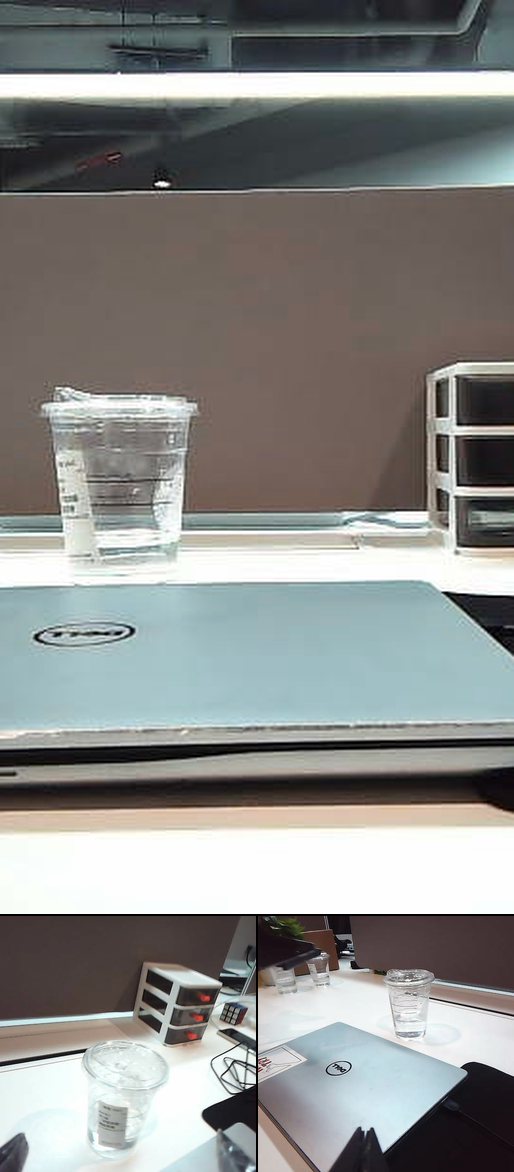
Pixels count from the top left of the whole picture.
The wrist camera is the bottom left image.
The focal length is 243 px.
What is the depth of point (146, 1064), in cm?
26.7
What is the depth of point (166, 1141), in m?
0.334
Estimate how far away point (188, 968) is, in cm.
66.0
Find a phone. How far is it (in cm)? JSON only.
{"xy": [247, 1044], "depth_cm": 66.3}
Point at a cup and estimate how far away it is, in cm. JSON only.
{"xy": [124, 1097], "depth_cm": 23.9}
